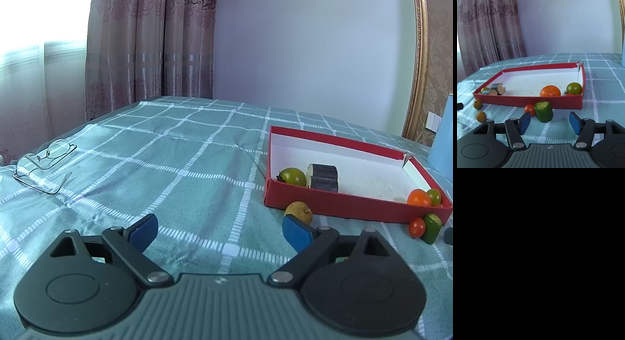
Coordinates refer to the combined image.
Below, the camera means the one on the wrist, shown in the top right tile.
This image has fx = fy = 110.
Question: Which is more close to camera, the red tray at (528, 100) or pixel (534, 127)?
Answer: Pixel (534, 127)

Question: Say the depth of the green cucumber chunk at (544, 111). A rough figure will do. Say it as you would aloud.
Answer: One hundred eighty-three millimetres

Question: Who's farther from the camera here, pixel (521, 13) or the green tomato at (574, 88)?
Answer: Pixel (521, 13)

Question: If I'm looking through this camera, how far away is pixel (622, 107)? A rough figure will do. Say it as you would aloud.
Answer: One hundred sixty-nine millimetres

